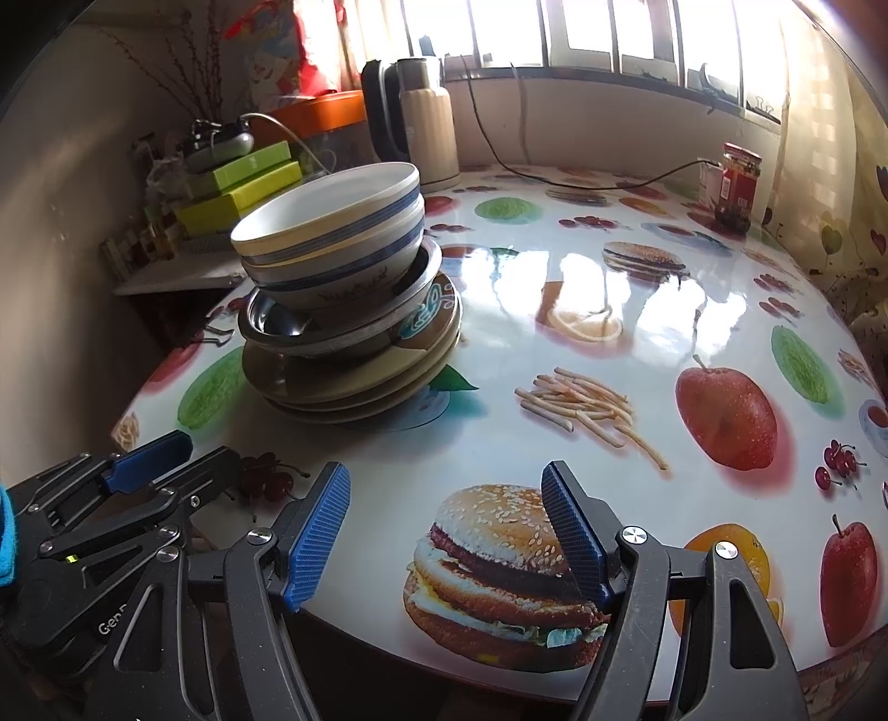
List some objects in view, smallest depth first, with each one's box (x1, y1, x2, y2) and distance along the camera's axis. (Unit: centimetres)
- white bowl: [231, 163, 420, 266], 13.4 cm
- white bowl: [241, 197, 425, 290], 14.4 cm
- white bowl: [260, 217, 423, 324], 15.6 cm
- brown plate: [244, 273, 460, 406], 17.5 cm
- metal bowl: [238, 237, 442, 360], 18.1 cm
- beige electric kettle: [361, 57, 459, 192], 37.9 cm
- green box: [188, 141, 291, 199], 39.1 cm
- green box: [175, 161, 302, 237], 43.0 cm
- orange lidded container: [250, 90, 376, 175], 50.4 cm

